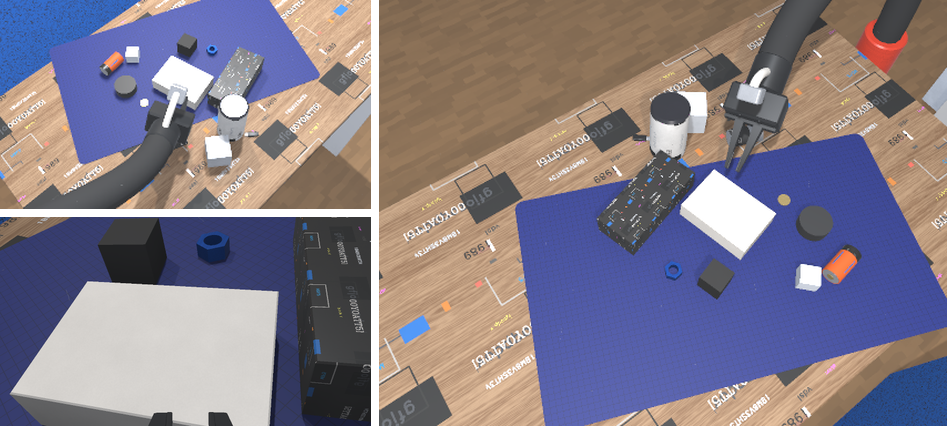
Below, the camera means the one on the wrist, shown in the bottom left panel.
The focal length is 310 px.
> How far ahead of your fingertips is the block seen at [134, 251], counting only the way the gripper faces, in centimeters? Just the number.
15.0
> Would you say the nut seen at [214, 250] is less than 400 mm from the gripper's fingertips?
Yes
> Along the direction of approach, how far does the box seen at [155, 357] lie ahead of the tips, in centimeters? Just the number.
5.1
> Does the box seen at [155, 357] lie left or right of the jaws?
left
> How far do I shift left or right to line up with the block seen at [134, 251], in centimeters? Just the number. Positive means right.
-4.3
